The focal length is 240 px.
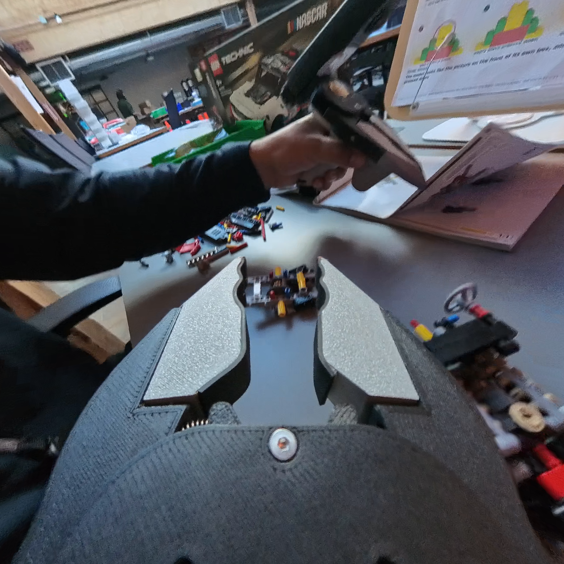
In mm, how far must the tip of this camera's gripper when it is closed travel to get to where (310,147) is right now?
184

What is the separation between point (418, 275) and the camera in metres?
0.238

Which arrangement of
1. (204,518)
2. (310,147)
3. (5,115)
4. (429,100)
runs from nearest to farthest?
(204,518) < (310,147) < (429,100) < (5,115)

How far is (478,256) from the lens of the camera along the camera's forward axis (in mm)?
234

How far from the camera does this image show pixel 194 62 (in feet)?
2.167

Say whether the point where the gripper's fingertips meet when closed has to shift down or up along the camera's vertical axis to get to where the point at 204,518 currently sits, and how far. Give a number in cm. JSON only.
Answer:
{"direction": "down", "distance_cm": 5.4}

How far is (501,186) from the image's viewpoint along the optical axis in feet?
0.967

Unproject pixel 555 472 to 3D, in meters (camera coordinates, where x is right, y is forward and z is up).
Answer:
(0.121, 0.105, -0.084)

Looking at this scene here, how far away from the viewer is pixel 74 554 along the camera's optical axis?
0.120ft

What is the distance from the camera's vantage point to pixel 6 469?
0.165 m

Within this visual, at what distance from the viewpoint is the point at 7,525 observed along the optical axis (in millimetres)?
153

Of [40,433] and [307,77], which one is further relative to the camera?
[307,77]

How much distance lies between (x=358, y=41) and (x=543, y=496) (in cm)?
34.8

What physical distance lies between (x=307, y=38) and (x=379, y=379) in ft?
2.198

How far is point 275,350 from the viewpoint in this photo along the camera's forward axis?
0.224 m

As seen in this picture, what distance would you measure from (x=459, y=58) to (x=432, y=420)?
0.520 meters

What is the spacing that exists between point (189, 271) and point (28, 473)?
0.256 meters

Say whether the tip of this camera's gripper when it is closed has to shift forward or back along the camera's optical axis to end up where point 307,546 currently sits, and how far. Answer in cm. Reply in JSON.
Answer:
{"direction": "back", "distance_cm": 11.5}

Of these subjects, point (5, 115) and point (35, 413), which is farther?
point (5, 115)

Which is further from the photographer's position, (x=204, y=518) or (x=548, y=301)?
(x=548, y=301)

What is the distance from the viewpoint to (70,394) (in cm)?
23.9

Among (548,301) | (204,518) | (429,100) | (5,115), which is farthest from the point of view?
(5,115)

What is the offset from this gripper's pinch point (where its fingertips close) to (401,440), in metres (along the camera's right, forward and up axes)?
(0.026, -0.102, -0.048)

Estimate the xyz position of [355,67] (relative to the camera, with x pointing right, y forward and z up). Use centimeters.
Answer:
(57.5, 184.1, 167.2)

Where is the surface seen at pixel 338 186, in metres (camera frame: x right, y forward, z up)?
(0.100, 0.417, 0.169)

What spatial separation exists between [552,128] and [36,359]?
73.8 centimetres

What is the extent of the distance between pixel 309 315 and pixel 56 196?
32.9 cm
